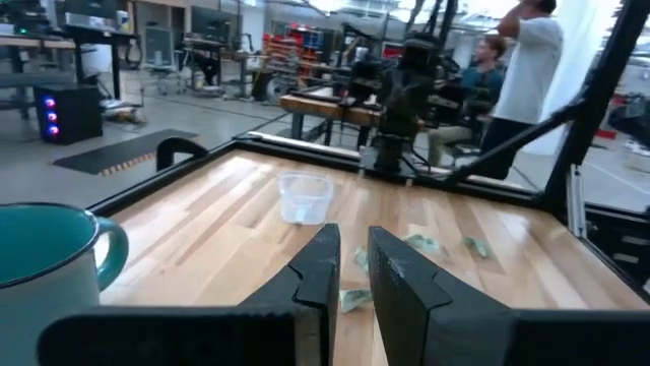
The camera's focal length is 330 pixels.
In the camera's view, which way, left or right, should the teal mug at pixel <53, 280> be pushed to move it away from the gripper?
left
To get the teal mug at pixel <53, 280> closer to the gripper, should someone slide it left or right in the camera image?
right
